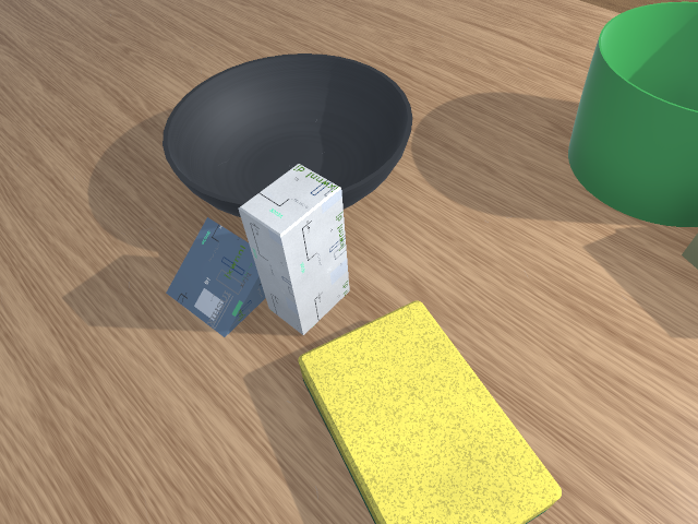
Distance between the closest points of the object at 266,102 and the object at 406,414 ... 7.1 cm
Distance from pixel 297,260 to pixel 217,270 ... 7.8 cm
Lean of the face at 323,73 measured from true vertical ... 24 deg
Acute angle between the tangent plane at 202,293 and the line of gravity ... 57 deg
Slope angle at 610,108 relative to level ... 88 deg
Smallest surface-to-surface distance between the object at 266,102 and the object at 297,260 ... 0.9 cm
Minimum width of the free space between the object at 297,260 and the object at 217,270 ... 0.7 cm
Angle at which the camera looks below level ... 51 deg
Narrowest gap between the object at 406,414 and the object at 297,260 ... 2.2 cm
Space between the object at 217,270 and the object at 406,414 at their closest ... 5.2 cm
